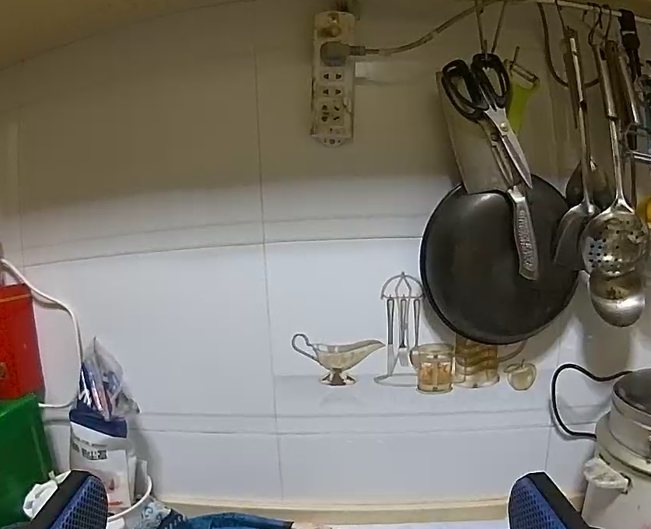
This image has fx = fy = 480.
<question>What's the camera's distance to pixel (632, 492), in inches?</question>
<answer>Estimated at 18.3 in.</answer>
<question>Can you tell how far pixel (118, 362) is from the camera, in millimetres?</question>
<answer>I'd estimate 727 mm.</answer>
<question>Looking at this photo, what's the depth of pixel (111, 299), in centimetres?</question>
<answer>72.1 cm from the camera.</answer>
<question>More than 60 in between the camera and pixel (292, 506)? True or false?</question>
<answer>False</answer>
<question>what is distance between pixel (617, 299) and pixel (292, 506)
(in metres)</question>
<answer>Looks like 0.603 m.</answer>
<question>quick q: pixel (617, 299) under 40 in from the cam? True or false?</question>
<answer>True</answer>
